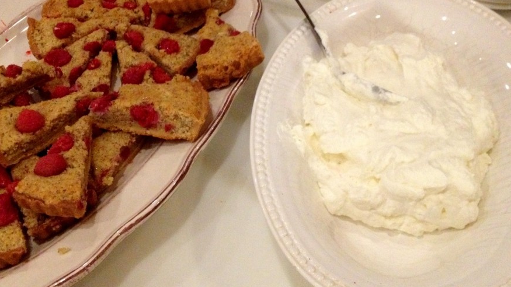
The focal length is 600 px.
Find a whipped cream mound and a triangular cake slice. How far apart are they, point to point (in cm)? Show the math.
Whipped cream mound: pixel (396, 139), depth ~ 45.5 cm
Triangular cake slice: pixel (29, 126), depth ~ 51.2 cm
Gap across the image ~ 29.6 cm
Depth gap = 51.2 - 45.5 = 5.7 cm
Total distance = sqrt(gap across the image**2 + depth gap**2) = sqrt(29.6**2 + 5.7**2) = 30.1 cm
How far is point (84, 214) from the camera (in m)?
0.47
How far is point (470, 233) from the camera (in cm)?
43.3
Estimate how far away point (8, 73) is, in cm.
55.2
